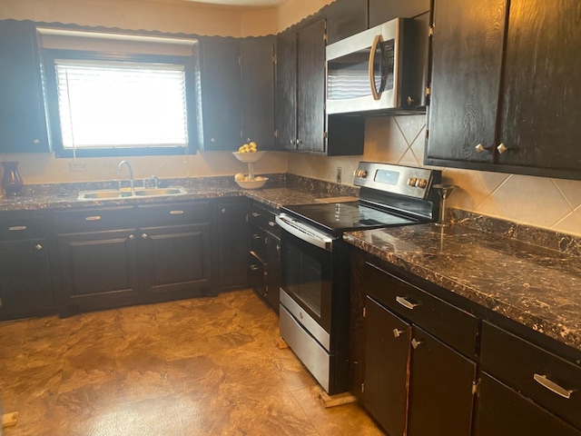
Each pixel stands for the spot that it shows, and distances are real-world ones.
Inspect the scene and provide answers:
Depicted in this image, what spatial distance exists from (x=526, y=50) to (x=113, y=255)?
9.70 ft

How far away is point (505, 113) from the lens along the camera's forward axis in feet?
5.03

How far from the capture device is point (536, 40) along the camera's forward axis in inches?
55.0

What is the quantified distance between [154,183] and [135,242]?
2.31ft

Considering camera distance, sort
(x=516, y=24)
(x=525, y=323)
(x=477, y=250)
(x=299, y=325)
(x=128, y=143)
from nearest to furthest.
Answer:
(x=525, y=323) < (x=516, y=24) < (x=477, y=250) < (x=299, y=325) < (x=128, y=143)

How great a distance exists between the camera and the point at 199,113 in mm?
3850

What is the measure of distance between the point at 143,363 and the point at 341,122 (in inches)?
77.5

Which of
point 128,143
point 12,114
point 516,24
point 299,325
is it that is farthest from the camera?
point 128,143

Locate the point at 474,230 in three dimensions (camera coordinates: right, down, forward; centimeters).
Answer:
(88, 6, 212)

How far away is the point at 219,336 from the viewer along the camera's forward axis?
117 inches

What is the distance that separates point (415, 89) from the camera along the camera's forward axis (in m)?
2.01

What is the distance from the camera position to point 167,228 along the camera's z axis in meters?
3.45

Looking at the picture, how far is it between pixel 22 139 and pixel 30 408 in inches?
78.0

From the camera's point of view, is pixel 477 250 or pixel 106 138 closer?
pixel 477 250

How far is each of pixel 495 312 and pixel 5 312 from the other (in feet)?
10.7

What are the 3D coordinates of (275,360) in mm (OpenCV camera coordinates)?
(-90, 857, 2656)

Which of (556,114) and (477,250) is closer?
(556,114)

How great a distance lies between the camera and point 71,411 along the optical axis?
2.19 metres

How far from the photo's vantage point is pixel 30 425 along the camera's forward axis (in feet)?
6.85

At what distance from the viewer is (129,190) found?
3.76 meters

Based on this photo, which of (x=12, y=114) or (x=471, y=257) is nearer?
(x=471, y=257)

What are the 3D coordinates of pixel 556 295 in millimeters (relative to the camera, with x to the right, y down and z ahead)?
(760, 222, 1261)

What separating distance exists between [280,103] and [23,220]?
211cm
